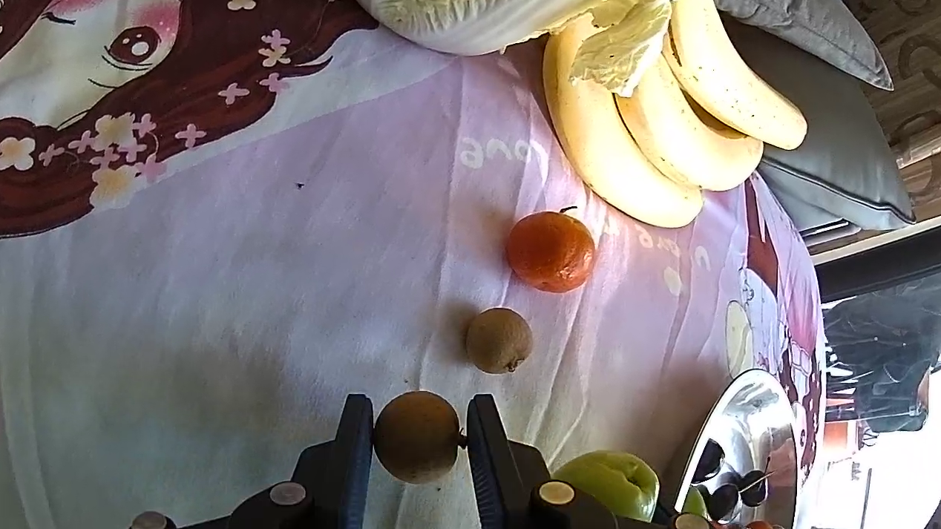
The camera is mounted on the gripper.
Input: Report the depth value at the small brown longan at (418, 435). I need it in centimetres. Roughly is fine. Format: JSON
Output: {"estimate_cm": 11}
Input: I'm curious how wide the tangerine at (551, 251) is. I need it in centimetres. Roughly is fine. Format: JSON
Output: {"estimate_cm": 4}
Input: the depth at the tangerine at (551, 251)? I need it in centimetres. Roughly is fine. Format: JSON
Output: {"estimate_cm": 17}
Input: How far are the tangerine at (551, 251) and the small brown longan at (418, 435) from each other? I need it in centimetres. Roughly is fine. Format: JSON
Output: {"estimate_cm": 10}
